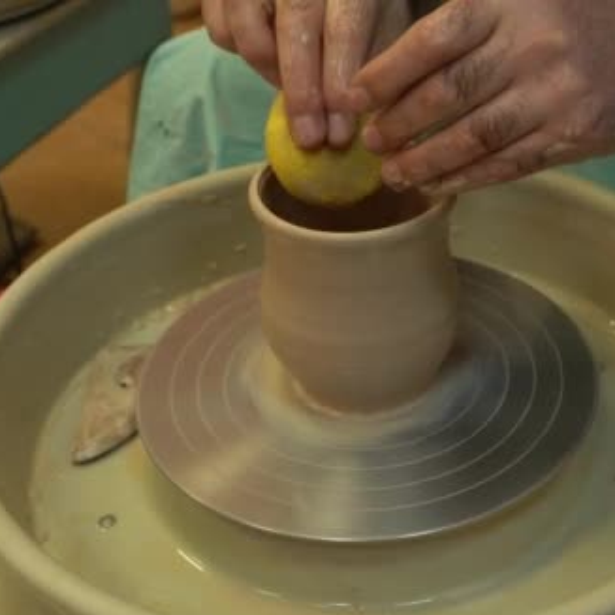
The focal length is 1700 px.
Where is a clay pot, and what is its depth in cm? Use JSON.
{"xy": [356, 294], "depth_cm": 89.9}
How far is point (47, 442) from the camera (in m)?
1.002
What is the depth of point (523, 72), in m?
0.834
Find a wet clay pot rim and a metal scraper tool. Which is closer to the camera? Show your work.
Wet clay pot rim: at (343, 236), depth: about 87.9 cm
Metal scraper tool: at (108, 403), depth: about 101.7 cm
Comparison: 87.9 < 101.7
Closer to the camera: wet clay pot rim
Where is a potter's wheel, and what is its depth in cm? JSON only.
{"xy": [378, 454], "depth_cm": 92.7}
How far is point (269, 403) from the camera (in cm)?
96.4
